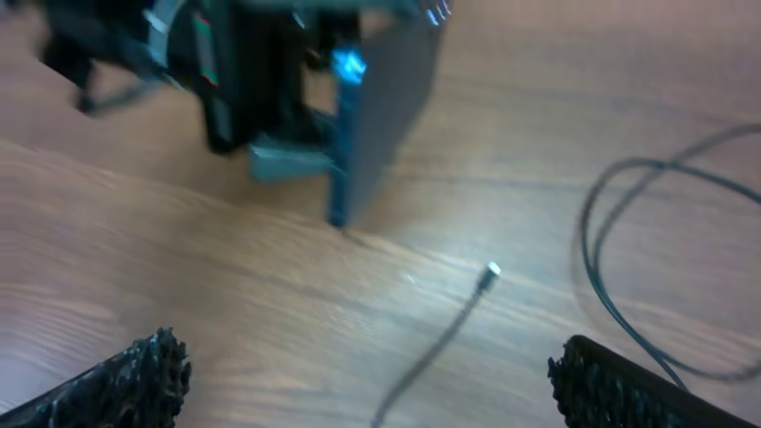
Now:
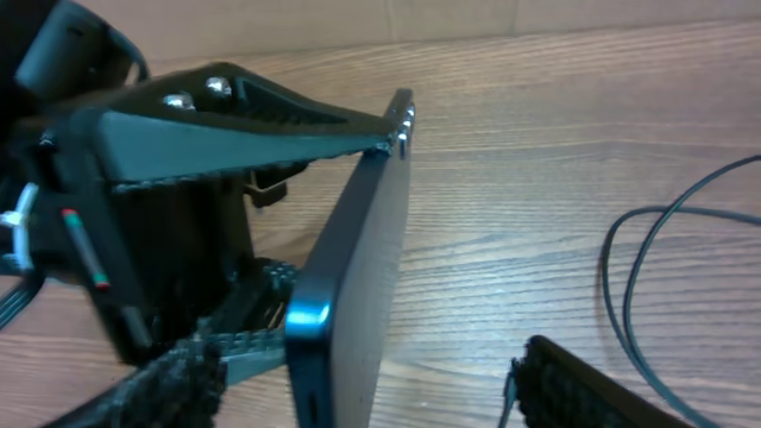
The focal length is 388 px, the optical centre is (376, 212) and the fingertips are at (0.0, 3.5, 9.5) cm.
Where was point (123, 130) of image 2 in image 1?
out of view
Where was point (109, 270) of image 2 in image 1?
[220, 71]
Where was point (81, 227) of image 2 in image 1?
[206, 31]
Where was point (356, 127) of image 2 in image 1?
out of view
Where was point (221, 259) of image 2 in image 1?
[280, 97]
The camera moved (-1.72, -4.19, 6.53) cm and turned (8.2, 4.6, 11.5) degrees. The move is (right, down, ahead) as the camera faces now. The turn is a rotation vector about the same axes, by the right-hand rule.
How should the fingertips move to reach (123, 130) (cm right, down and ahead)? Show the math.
In image 1: out of view, so can't triangulate
Estimated depth ≈ 9.6 cm
Right of the camera ≈ -6.4 cm
Down from the camera ≈ -2.1 cm
From the fingertips = (right, down, depth) - fingertips = (-6.4, -2.1, 9.6) - (0.0, 3.5, 9.5) = (-6.4, -5.6, 0.1) cm
If I closed now, would that point be between the fingertips? no
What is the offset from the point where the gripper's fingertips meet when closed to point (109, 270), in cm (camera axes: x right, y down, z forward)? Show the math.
In image 1: (220, 71)
Lens distortion: small
Corrected for the turn = (220, 71) rotated by (-8.2, -4.6, -11.5) degrees = (169, 163)
Disparity in y = 163 - 270 = -107 px
Pixels from centre = 163 - 212 = -49 px
Depth = (focal length · move down - pixels from centre · move ahead) / disparity = (388 · (-4.19) - (-49) · 6.53) / (-107) = (-1625.72 - (-319.97)) / (-107) = -1305.75 / (-107) = 12.2 cm
Right of the camera = (x - centre x) · depth / focal length = (109 - 376) · 12.2 / 388 = -8.4 cm
Down from the camera = (y - centre y) · depth / focal length = (270 - 212) · 12.2 / 388 = 1.8 cm
From the fingertips = (right, down, depth) - fingertips = (-8.4, 1.8, 12.2) - (0.0, 3.5, 9.5) = (-8.4, -1.7, 2.7) cm
If I closed now, would that point be between the fingertips? no
